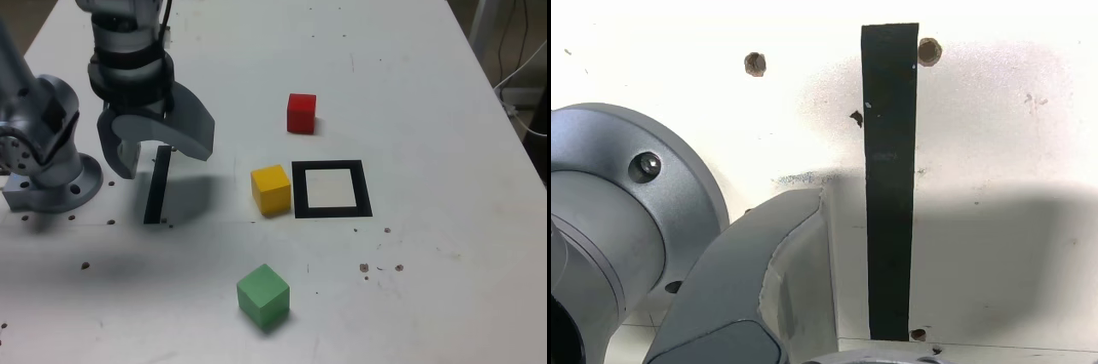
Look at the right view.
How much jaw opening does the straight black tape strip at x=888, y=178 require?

2.0 cm

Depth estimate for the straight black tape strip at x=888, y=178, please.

16.8 cm

